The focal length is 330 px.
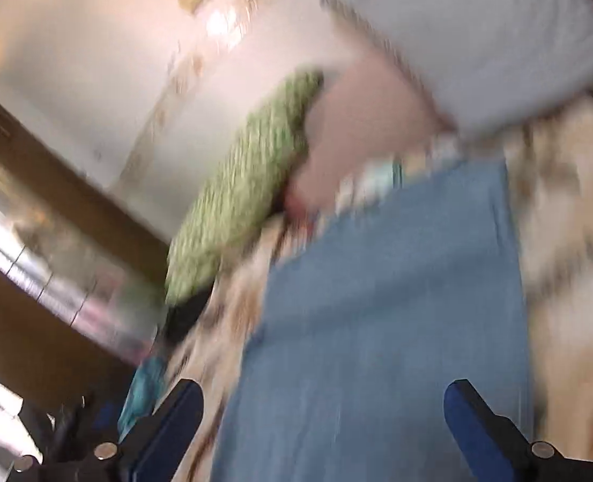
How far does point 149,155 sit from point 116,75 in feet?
1.31

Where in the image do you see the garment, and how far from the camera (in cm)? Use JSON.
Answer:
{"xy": [384, 366], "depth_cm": 33.8}

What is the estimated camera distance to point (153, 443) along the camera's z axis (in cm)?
6.8

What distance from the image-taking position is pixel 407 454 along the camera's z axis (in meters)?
0.24

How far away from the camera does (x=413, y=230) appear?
1.535 ft

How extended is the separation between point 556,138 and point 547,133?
17mm

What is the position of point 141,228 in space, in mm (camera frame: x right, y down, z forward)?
(-743, -78, 1469)

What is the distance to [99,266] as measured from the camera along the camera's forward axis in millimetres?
1280

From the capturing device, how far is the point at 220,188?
0.86 m

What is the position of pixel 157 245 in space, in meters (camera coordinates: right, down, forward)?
(-0.669, 0.008, 1.501)

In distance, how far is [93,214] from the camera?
131.9 centimetres

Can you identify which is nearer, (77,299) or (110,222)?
(77,299)

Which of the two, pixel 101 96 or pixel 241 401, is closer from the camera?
pixel 241 401

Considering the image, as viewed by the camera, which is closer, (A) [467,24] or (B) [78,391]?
(A) [467,24]

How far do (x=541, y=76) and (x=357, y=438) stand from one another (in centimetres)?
52.6

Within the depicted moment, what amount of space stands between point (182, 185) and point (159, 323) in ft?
2.05

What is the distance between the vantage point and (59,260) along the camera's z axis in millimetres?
1153

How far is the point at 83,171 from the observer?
1.33m
